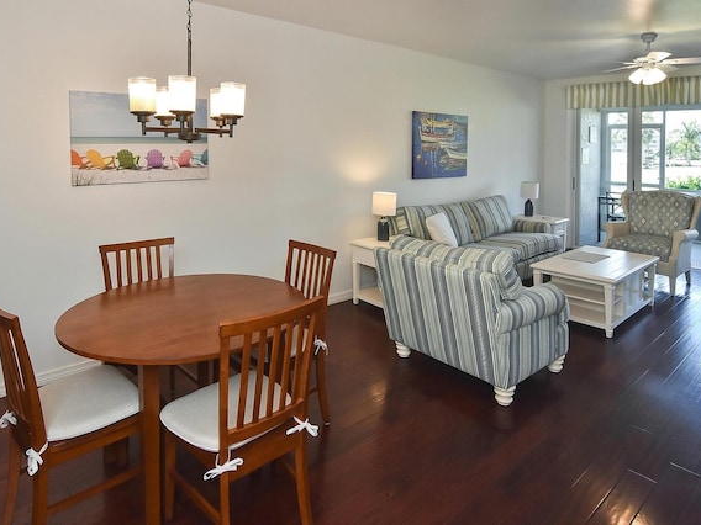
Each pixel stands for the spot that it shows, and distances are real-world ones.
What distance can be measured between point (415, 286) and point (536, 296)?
0.71 m

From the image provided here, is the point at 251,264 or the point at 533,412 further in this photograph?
the point at 251,264

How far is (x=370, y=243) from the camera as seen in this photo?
188 inches

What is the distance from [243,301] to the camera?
2.47m

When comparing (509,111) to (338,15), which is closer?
(338,15)

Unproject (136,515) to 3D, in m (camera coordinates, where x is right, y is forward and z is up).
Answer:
(-0.86, 2.04, -1.02)

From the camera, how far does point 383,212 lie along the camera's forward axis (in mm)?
4763

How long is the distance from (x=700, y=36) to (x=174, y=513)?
5.47m

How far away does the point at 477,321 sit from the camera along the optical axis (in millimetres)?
2902

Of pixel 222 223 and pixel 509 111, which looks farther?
pixel 509 111

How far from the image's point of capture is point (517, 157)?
702cm

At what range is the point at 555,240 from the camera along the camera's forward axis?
5.90m

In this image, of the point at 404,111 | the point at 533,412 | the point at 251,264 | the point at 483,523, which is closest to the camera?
the point at 483,523

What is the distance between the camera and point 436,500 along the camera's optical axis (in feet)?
7.07

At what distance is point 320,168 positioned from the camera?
4.59m

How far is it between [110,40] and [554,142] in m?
6.06

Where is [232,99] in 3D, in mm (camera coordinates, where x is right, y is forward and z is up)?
(-530, 2283, 735)

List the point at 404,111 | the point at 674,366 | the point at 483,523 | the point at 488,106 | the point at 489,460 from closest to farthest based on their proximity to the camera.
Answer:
the point at 483,523
the point at 489,460
the point at 674,366
the point at 404,111
the point at 488,106

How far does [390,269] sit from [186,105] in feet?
5.48

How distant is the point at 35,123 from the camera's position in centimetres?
299

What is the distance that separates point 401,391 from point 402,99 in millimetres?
3257

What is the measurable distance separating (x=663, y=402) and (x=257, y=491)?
237 cm

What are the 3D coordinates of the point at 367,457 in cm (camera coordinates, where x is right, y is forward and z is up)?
(8, 246, -94)
